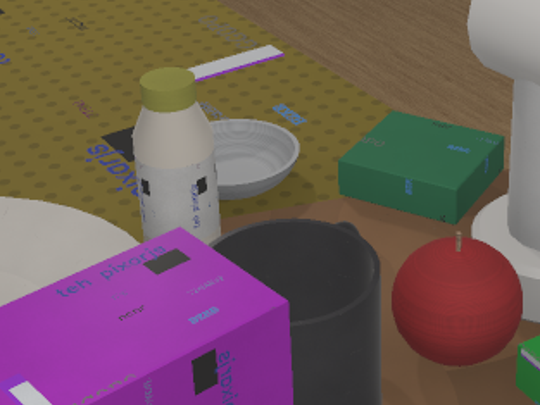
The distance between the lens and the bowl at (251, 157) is 826 millimeters.
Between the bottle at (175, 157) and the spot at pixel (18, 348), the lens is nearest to the spot at pixel (18, 348).
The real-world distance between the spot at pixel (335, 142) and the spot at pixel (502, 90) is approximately 1485 millimeters.
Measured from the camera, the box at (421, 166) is 759 millimeters away.
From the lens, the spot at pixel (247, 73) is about 947 millimeters away.
